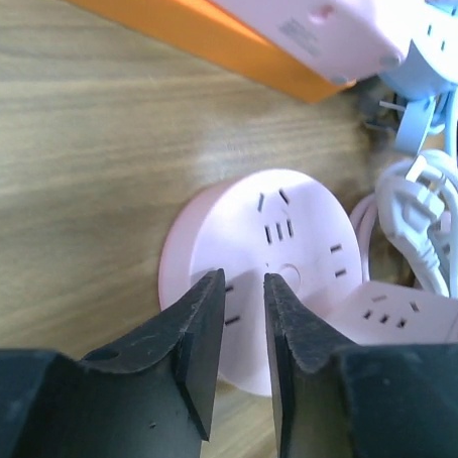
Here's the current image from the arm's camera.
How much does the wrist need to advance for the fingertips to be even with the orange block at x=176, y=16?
Roughly 8 cm.
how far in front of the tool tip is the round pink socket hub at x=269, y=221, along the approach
Roughly 3 cm.
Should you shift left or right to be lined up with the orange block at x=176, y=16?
Left.
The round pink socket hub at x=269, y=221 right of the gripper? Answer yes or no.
Yes.
